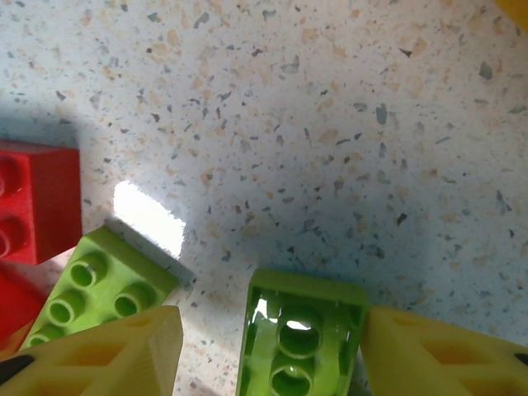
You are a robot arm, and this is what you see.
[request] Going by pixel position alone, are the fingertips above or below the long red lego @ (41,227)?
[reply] The fingertips appear below the long red lego @ (41,227) in the 2D image.
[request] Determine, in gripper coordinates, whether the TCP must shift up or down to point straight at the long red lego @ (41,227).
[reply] Shift up.
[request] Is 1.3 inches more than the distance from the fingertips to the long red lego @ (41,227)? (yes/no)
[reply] No.
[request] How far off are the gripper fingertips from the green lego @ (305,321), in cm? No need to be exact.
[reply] Roughly 1 centimetre.
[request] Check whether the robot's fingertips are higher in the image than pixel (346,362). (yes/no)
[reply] Yes.
